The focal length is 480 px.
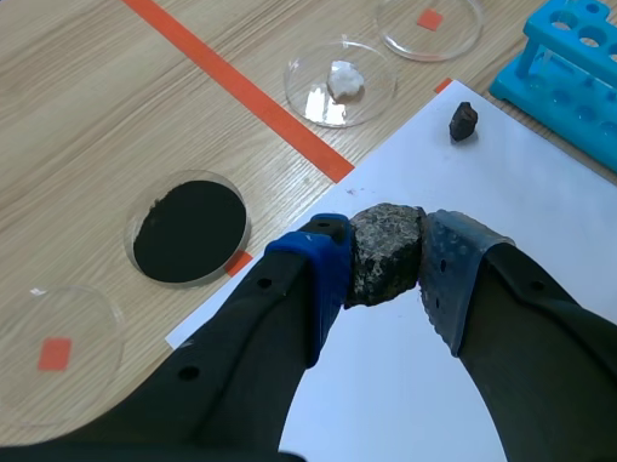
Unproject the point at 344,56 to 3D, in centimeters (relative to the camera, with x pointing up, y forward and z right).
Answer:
(14.7, 40.1, 3.1)

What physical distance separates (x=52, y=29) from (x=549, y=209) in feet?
1.485

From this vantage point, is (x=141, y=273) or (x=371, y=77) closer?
(x=141, y=273)

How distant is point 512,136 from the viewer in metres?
0.348

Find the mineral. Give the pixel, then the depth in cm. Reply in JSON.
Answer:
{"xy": [384, 249], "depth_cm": 13.5}

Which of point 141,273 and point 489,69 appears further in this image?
point 489,69

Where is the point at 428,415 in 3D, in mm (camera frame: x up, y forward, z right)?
(-108, 273, 70)

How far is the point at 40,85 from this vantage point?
420mm

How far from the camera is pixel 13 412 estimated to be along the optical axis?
0.302m

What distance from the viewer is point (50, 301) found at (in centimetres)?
33.2

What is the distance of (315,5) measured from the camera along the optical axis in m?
0.431

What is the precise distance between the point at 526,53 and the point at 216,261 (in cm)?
26.6

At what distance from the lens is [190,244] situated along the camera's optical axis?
0.336 metres

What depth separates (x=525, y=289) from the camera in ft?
0.314

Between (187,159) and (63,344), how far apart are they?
0.154 metres

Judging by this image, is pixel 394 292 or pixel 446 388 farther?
pixel 446 388

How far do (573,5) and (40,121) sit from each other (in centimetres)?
41.1

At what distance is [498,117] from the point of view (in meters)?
0.357
